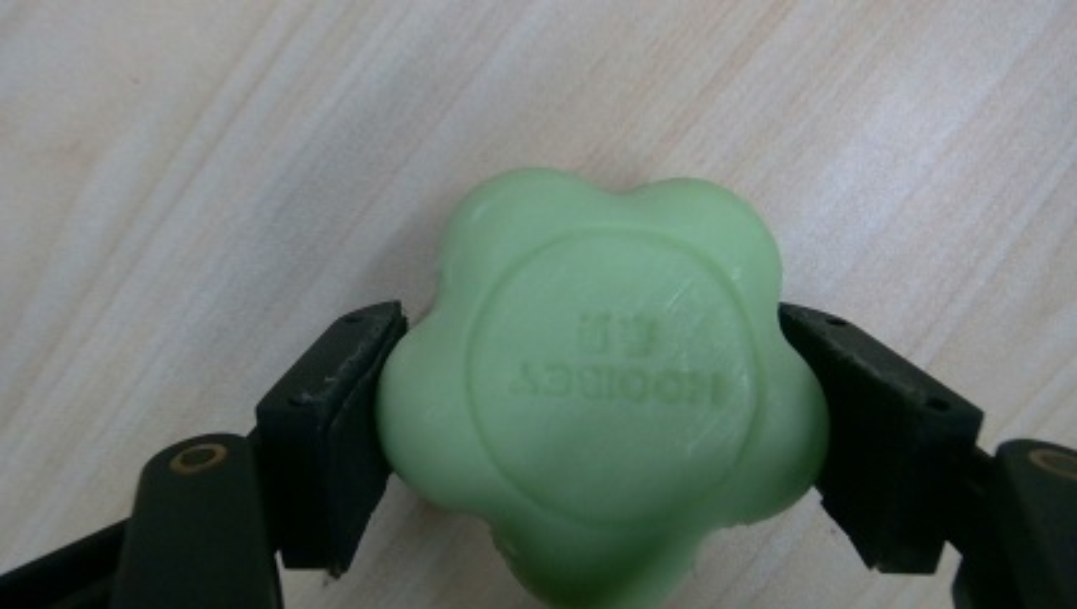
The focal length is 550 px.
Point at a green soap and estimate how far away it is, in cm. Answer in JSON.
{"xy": [603, 409], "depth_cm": 6.7}
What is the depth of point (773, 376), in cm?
7.0
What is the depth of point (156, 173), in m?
0.107
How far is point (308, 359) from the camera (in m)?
0.075
